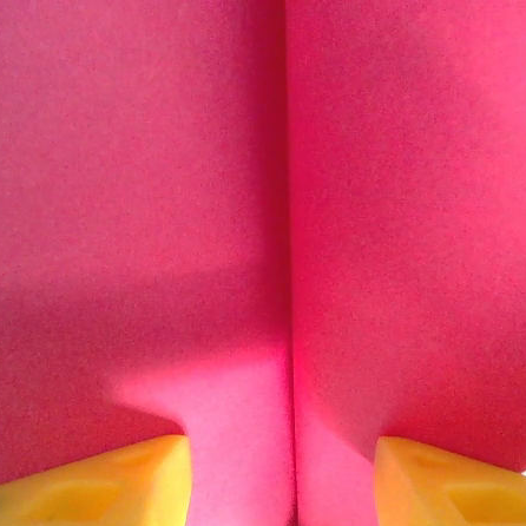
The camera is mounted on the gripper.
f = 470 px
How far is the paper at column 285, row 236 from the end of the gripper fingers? 4.4 cm.
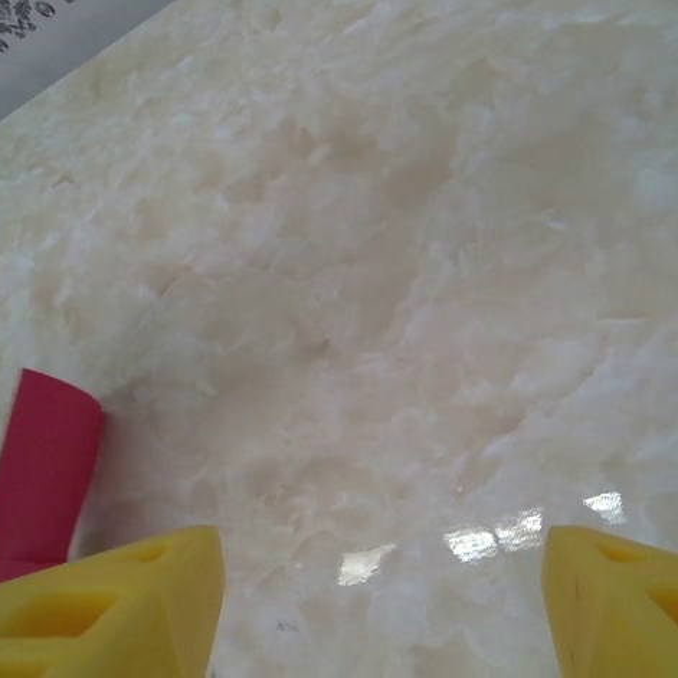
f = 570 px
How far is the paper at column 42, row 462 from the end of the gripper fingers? 29.2 cm.
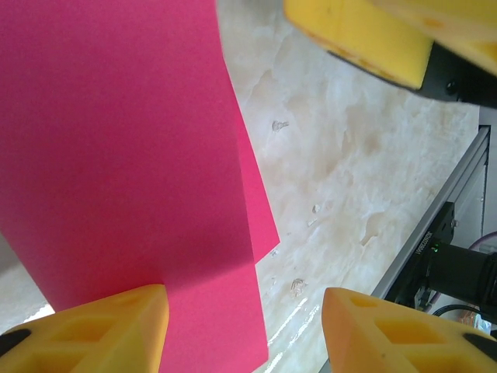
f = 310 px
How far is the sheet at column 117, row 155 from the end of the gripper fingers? 5.7 cm.
